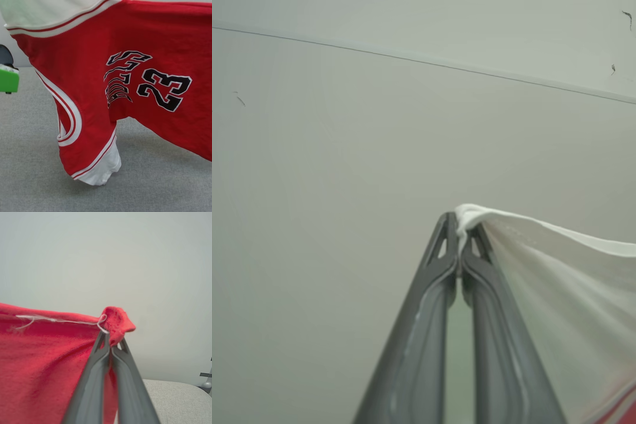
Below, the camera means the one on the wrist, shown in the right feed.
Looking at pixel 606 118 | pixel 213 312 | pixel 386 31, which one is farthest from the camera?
pixel 606 118

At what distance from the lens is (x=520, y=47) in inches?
28.03

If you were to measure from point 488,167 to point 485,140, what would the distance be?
67mm

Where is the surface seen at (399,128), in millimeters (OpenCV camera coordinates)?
(-56, -192, 661)

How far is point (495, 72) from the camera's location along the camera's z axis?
0.697m

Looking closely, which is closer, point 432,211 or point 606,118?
point 432,211

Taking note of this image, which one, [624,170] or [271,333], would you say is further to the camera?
[624,170]

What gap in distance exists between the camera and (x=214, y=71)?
610mm

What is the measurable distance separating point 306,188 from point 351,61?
11.91 inches

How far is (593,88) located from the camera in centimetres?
74.1

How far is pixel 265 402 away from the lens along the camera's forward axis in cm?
61.0

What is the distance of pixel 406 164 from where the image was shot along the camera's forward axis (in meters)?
0.662

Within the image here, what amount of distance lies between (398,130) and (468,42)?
29.1 centimetres

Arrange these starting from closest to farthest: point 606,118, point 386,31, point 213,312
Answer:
1. point 213,312
2. point 386,31
3. point 606,118

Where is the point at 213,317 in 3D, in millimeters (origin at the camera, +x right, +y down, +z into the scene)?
(-421, 212, 599)

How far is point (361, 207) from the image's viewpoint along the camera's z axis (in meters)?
0.644

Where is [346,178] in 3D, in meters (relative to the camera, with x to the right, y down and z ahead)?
(-0.169, -0.074, 0.642)

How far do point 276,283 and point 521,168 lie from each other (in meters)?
0.612

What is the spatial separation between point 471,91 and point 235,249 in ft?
2.055

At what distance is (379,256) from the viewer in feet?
2.119

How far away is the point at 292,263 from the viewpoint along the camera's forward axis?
2.034 ft

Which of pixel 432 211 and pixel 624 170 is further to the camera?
pixel 624 170

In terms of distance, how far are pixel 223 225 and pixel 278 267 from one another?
0.450ft
